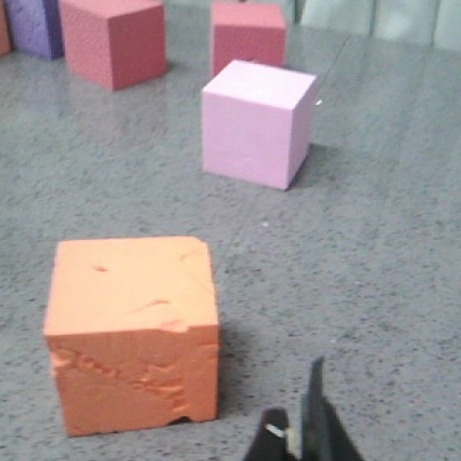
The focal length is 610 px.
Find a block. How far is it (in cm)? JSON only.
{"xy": [133, 342], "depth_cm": 23.3}
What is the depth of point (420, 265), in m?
0.38
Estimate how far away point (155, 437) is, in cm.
26.4
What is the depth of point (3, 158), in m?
0.43
